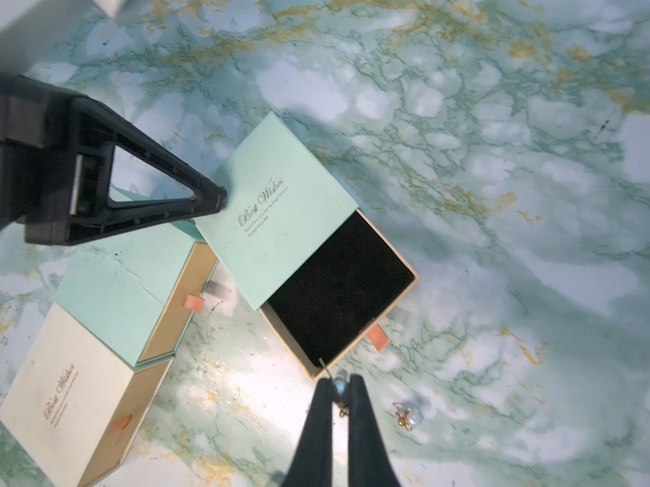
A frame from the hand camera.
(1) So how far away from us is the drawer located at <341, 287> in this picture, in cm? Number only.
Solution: 17.1
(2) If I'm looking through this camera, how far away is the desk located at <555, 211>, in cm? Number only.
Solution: 17.2
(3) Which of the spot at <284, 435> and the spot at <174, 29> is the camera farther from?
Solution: spot at <174, 29>
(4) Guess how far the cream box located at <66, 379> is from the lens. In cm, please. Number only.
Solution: 20.0
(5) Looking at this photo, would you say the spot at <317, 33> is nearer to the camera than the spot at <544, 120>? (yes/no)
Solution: no
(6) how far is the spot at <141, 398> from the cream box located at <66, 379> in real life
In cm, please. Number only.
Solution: 5.2
